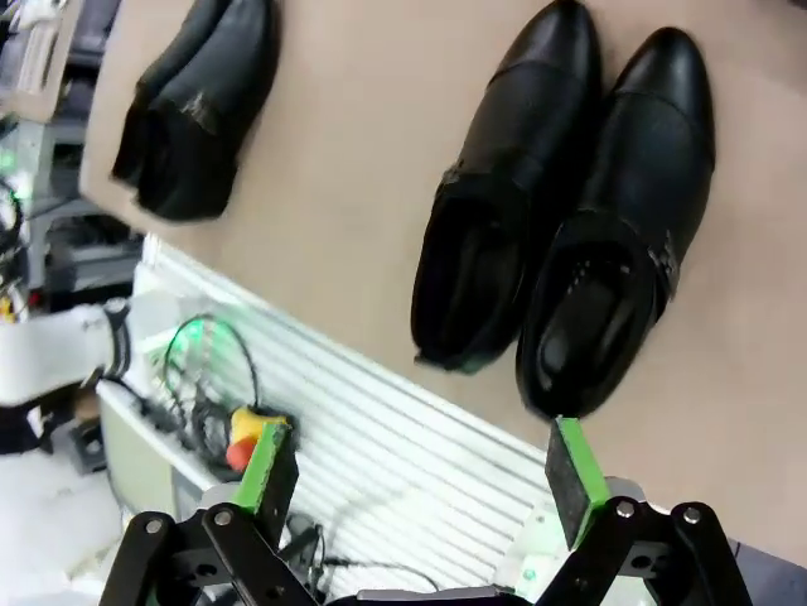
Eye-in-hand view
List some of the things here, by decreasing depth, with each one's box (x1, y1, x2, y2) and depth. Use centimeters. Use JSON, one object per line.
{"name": "black leather shoe", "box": [112, 0, 231, 187], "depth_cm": 39.5}
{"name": "black leather shoe", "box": [411, 0, 601, 372], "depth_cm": 24.2}
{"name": "black leather shoe", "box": [517, 28, 715, 418], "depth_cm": 22.5}

